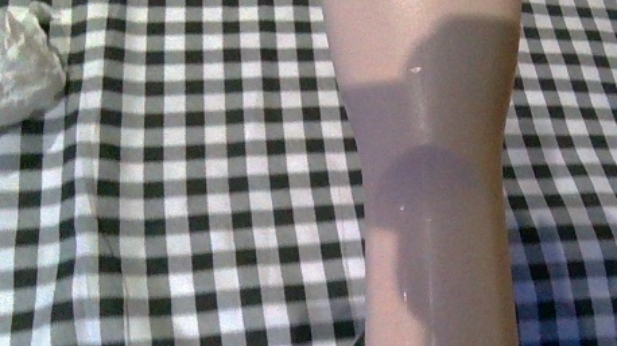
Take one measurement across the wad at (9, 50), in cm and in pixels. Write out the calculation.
Real size ≈ 5.8 cm
Edge pixels: (9, 7), (9, 124)
Size in pixels = 124 - 7 = 117 px
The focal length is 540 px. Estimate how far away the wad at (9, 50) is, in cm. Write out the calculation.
Depth = focal length · real size / size in pixels = 540 · 5.8 / 117 = 26.8 cm
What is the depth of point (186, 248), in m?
0.258
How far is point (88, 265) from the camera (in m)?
0.242
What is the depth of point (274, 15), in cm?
31.5
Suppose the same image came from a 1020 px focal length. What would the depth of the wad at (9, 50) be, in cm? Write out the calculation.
Depth = focal length · real size / size in pixels = 1020 · 5.8 / 117 = 50.6 cm
